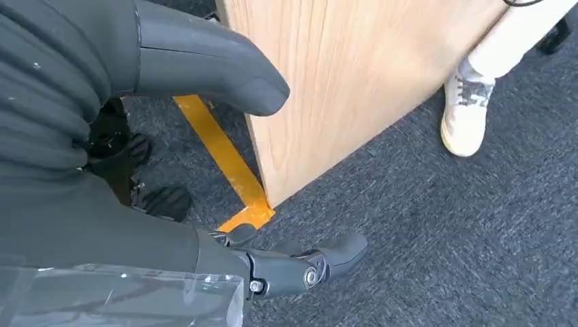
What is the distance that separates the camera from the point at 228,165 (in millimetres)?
795

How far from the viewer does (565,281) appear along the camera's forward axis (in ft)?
2.27

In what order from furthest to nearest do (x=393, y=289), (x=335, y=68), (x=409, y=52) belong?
(x=393, y=289) > (x=409, y=52) > (x=335, y=68)

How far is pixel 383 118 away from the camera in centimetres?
69.9

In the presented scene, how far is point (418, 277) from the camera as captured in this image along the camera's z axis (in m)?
0.69

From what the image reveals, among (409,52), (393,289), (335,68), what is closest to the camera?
(335,68)

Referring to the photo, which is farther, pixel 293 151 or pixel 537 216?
pixel 537 216

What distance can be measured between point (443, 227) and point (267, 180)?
0.48m

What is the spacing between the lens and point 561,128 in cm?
83.4

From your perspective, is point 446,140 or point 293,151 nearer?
point 293,151

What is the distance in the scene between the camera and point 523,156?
31.53 inches

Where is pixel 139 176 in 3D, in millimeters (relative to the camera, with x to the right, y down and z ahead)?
(-397, 28, 777)

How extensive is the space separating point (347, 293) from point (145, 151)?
61.7 centimetres

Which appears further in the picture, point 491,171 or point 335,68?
point 491,171

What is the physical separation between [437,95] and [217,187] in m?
0.69

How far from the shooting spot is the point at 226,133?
0.83 m

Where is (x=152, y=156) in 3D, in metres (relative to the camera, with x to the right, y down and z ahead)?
(-0.371, -0.025, 0.796)

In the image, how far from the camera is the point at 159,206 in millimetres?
721

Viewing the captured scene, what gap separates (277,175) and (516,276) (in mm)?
630

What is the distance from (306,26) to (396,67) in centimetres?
27.4

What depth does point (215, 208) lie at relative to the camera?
75.5 centimetres

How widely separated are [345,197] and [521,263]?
44.7 cm

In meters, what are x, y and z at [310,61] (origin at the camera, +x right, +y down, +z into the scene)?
(0.021, -0.105, 0.296)
